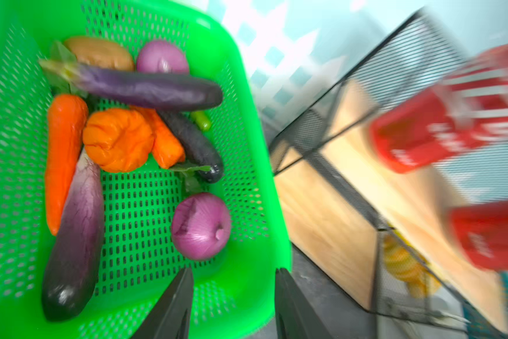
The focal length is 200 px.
Q1. If you packed items into a bag while scanning the picture left to right, would the dark aubergine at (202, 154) go in after the carrot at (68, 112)?
A1. yes

Q2. Which way does the carrot slide in the picture if it's pulled toward the dark aubergine, left or right?
A2. right

Q3. Which side of the photo, top or bottom, should a crop start from so that the carrot disappears before the purple onion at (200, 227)?
A3. top

